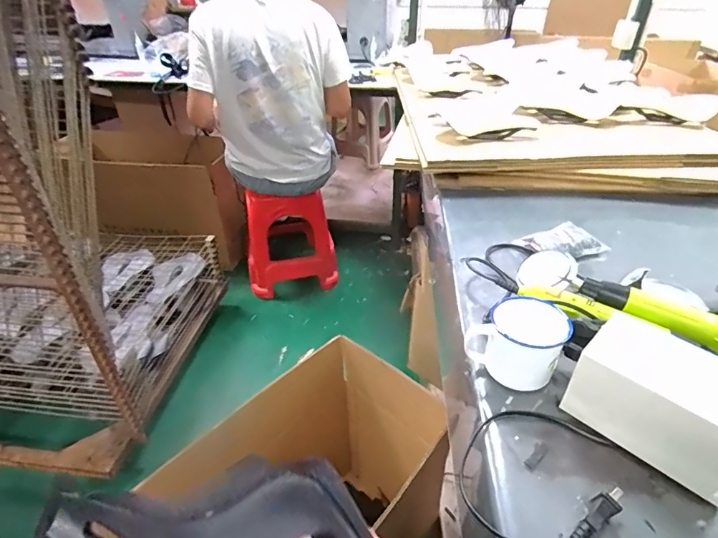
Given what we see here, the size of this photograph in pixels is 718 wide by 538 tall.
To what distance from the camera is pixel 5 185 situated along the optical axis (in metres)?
0.92

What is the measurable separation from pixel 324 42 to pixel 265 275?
922 mm

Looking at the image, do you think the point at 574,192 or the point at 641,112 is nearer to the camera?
the point at 574,192

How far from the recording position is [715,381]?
16.28 inches

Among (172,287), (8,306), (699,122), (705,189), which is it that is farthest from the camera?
(172,287)

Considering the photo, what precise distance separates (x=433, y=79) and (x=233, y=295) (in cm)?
131.2

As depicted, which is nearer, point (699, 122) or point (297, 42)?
point (699, 122)

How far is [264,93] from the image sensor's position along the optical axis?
4.589 ft

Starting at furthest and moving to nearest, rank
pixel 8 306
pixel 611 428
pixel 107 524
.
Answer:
pixel 8 306
pixel 611 428
pixel 107 524

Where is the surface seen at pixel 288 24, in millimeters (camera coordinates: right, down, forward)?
(-217, -757, 1352)

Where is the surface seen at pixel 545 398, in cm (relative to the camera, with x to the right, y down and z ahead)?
(22.7, 15.7, 53.0)

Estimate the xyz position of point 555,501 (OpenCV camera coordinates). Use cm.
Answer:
(18.6, 22.0, 41.1)

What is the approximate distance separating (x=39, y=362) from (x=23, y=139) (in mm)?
715

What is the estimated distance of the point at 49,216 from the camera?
0.89 metres

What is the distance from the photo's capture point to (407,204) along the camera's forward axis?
2218mm

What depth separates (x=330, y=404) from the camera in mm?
1005

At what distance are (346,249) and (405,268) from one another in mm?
365

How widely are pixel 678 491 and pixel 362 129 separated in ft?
8.72

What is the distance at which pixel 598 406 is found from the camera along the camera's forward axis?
0.45 m

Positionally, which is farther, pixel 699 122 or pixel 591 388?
pixel 699 122

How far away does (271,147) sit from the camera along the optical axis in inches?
60.82

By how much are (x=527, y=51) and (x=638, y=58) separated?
19.38 inches

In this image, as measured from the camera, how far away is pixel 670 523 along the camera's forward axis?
39.6 centimetres
